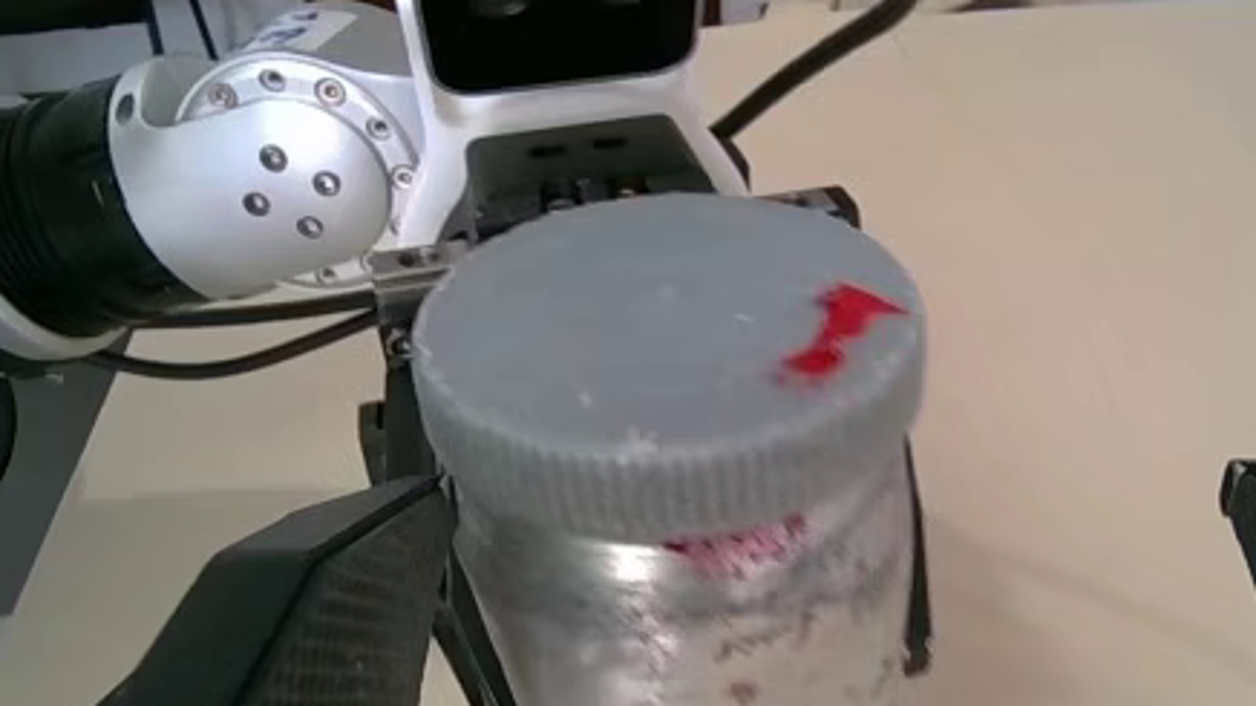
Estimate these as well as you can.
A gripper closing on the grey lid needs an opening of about 4.5 centimeters.
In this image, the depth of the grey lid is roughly 9.7 centimeters.
